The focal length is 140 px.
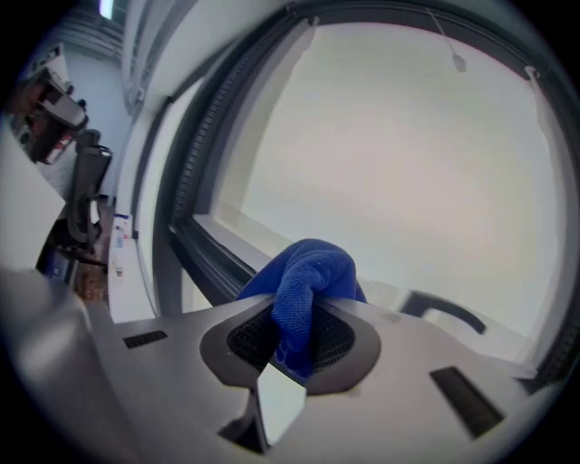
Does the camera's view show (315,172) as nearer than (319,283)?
No

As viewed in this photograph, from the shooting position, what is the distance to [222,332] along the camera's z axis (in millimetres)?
49

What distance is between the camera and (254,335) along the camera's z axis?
0.223 ft

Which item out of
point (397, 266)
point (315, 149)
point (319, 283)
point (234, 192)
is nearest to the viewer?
point (319, 283)

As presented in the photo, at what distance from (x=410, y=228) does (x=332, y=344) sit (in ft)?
0.493

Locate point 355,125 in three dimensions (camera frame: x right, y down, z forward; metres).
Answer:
(0.092, -0.149, 0.161)

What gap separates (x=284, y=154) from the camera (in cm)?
21.4

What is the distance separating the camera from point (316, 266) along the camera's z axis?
9.5cm

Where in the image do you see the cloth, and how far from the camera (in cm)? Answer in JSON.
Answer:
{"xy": [308, 281], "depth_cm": 8.7}

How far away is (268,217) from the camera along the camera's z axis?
22.5 centimetres

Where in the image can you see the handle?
(446,304)

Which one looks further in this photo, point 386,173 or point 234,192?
point 234,192

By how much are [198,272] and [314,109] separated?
0.330m

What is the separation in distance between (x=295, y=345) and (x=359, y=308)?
1.97 inches

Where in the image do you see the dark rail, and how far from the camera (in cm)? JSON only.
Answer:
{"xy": [204, 257], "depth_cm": 18.8}

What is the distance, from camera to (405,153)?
13.2 centimetres

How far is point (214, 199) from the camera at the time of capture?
0.285 metres

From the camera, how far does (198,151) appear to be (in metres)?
0.224

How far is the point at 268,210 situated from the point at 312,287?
0.534 feet

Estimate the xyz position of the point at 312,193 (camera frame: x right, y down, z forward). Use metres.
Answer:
(0.028, -0.050, 0.191)
